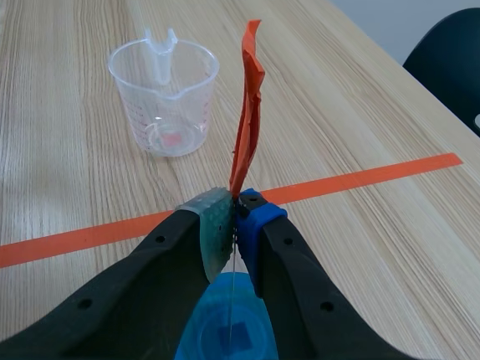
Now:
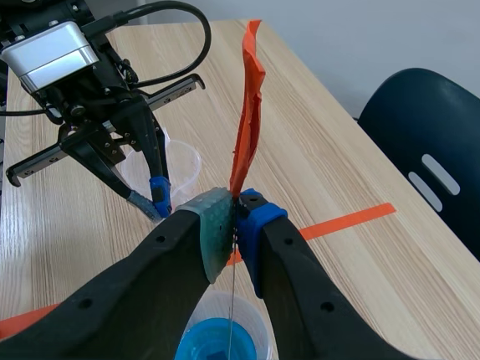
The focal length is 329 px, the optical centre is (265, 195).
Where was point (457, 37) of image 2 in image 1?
out of view
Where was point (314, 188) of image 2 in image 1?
[357, 130]
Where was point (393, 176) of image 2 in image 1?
[454, 125]
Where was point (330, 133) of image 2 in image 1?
[373, 75]
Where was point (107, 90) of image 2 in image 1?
out of view
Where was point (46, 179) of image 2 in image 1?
[13, 96]
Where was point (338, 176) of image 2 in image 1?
[386, 119]
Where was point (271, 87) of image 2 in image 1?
[299, 24]
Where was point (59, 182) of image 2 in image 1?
[30, 100]
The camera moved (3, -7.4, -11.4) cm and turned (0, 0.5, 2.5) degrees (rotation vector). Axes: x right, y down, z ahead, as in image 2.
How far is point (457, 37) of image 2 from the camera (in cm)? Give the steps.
Same point in image 1: out of view, so can't triangulate
Depth ≈ 87.4 cm
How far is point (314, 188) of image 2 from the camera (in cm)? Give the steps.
Same point in image 1: (357, 130)
Lens distortion: small
With the camera's turn undone = (357, 130) rotated by (0, -0.5, -2.5) degrees = (351, 126)
Shift in y = 126 - 188 = -62 px
Pixels from centre = 126 - 195 = -69 px
Depth = (focal length × move down - pixels from centre × move ahead) / shift = (329 × (-7.4) - (-69) × (-11.4)) / (-62) = (-2434.6 - 786.6) / (-62) = -3221.2 / (-62) = 52.0 cm
